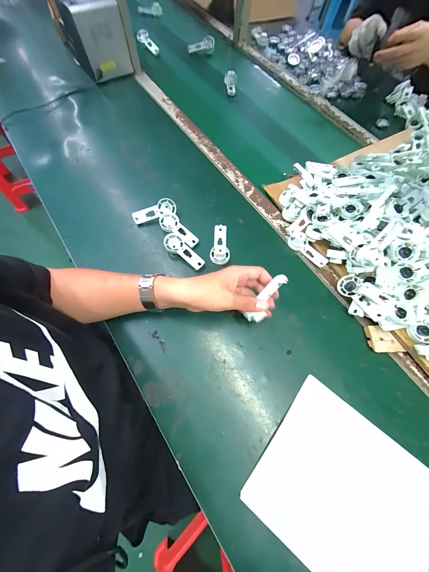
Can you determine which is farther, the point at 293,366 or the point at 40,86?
the point at 40,86

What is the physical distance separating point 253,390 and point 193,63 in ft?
3.498

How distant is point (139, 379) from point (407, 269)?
488 mm

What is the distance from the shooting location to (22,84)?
756mm

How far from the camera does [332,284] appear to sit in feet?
1.399

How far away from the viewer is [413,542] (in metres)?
0.278

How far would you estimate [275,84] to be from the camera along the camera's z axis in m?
0.727

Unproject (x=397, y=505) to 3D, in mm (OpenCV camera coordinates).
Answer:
(263, 316, 298)

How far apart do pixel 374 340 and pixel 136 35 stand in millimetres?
1122

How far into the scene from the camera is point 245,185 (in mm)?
510

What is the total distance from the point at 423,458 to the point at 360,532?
146mm

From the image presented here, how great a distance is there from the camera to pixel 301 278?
42.4 cm

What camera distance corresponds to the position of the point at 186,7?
2.851 ft

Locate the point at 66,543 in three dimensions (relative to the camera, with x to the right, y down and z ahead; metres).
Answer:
(-0.118, 0.204, 0.164)

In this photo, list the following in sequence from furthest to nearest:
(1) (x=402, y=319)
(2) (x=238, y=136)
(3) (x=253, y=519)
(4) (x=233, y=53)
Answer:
1. (4) (x=233, y=53)
2. (2) (x=238, y=136)
3. (1) (x=402, y=319)
4. (3) (x=253, y=519)

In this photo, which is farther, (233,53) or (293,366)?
(233,53)

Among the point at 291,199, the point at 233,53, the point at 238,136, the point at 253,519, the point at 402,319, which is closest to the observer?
the point at 253,519

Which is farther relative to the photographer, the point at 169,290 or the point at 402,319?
the point at 402,319

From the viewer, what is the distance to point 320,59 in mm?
763

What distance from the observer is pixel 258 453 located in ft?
1.044

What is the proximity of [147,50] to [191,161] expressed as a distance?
0.527 meters

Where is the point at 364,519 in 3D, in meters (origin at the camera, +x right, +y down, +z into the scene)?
(0.216, 0.337, 0.299)

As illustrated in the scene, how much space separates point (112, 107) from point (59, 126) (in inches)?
6.49
